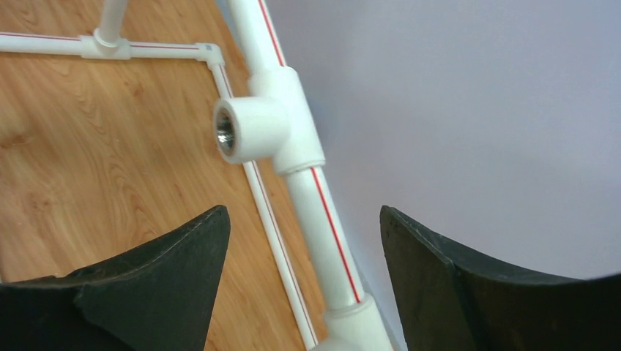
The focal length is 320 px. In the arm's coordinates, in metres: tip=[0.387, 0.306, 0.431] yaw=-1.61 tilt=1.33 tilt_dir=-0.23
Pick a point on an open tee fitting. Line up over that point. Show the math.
Open tee fitting: at (267, 128)
Going straight down, the gripper lands at: (129, 270)
Offset right in the image ≈ -0.009 m (measured in the arm's xy plane; from this camera angle, the point appears right of the landing spot)
Offset up in the image ≈ 0.049 m
Image right, in the arm's axes = (cos(yaw), sin(yaw)) = (cos(-1.61), sin(-1.61)) = (-0.039, -0.999)
Image up, in the arm's axes = (-sin(yaw), cos(yaw)) = (0.999, -0.039)
Move = offset right * image right + offset up * image up = -0.009 * (-0.039, -0.999) + 0.049 * (0.999, -0.039) = (0.049, 0.007) m
Target = tip + move = (0.387, 0.306) + (0.049, 0.007) = (0.436, 0.313) m
Length of the move = sqrt(0.049^2 + 0.007^2) = 0.049 m
Lined up already (within 0.02 m)? 0.049 >= 0.02, so no
